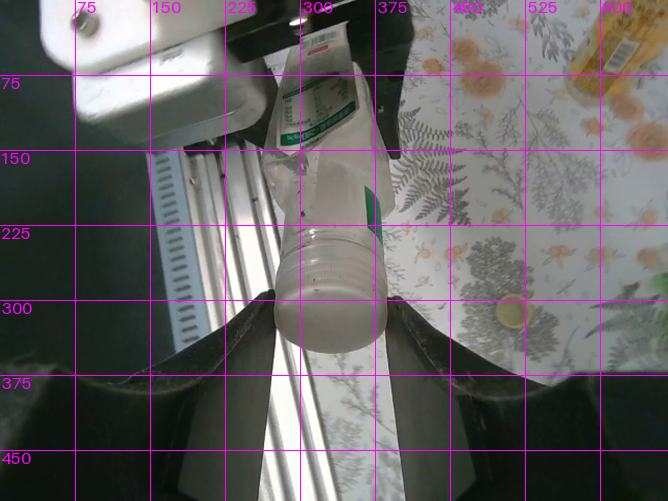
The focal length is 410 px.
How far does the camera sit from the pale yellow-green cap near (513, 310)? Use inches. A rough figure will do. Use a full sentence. Judging by eye, the pale yellow-green cap near (513, 310) is 15 inches from the camera.
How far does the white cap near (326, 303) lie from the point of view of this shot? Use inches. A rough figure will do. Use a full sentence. The white cap near (326, 303) lies at roughly 5 inches from the camera.
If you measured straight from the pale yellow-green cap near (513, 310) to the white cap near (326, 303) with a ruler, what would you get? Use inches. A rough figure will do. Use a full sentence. Going straight from the pale yellow-green cap near (513, 310) to the white cap near (326, 303) covers 12 inches.
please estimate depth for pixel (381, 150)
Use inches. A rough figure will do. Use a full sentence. The distance from the camera to pixel (381, 150) is 8 inches.
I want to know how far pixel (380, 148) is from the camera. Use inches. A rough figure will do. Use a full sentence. Pixel (380, 148) has a depth from the camera of 7 inches.
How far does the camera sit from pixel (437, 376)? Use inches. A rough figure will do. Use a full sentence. The range from the camera to pixel (437, 376) is 3 inches.
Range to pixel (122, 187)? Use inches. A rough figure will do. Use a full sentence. The depth at pixel (122, 187) is 19 inches.
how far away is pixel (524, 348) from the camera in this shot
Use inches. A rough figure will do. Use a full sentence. In this image, the depth of pixel (524, 348) is roughly 15 inches.
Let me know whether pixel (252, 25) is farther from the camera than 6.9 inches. No.
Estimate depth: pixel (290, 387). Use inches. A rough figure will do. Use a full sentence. Looking through the camera, pixel (290, 387) is about 16 inches away.
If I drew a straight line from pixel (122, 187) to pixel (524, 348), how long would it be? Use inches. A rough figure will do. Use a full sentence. The distance separating pixel (122, 187) and pixel (524, 348) is roughly 18 inches.
